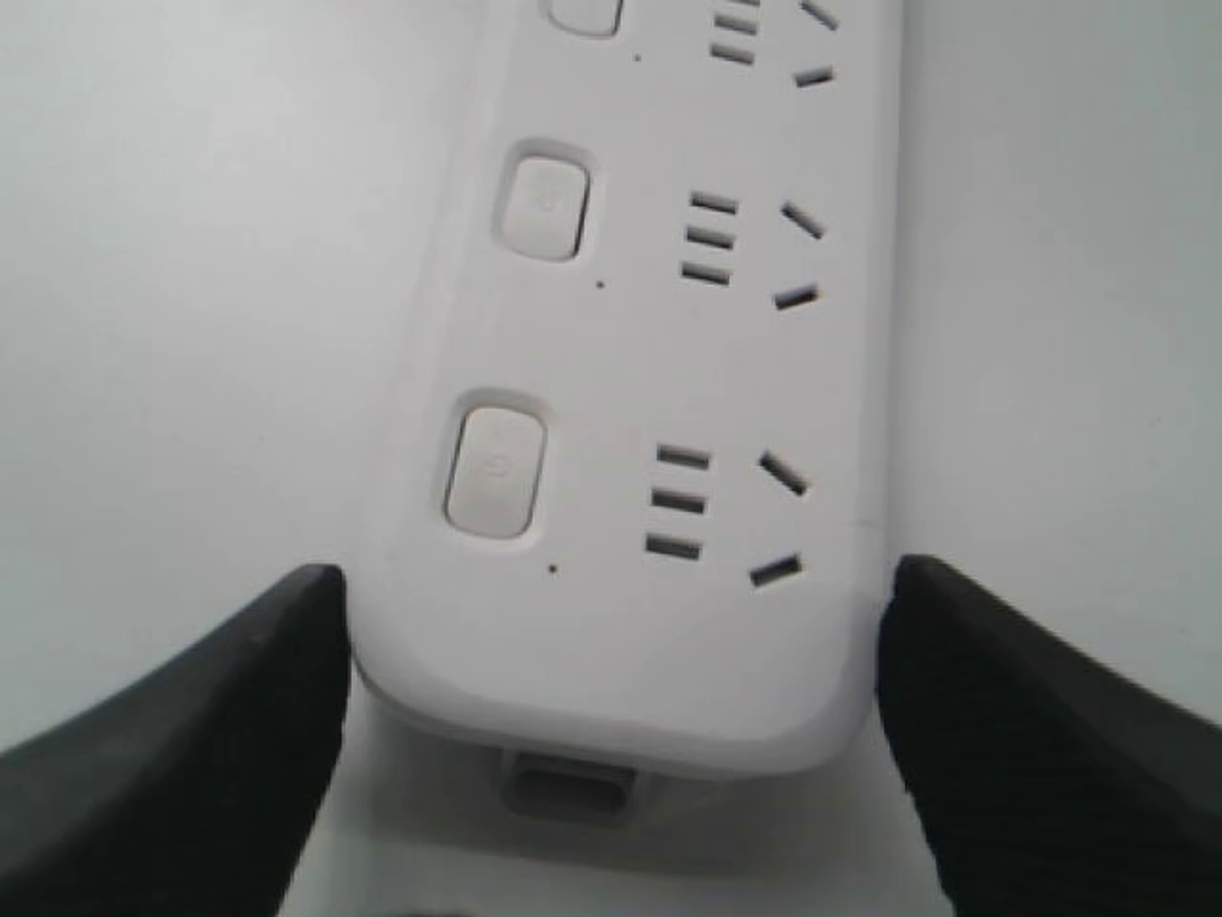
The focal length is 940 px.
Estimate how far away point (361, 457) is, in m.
0.154
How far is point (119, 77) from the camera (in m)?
0.172
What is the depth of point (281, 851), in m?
0.099
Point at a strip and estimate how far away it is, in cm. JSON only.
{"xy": [650, 381], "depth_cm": 13.2}
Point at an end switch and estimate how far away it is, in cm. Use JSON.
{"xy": [495, 469], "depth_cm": 12.3}
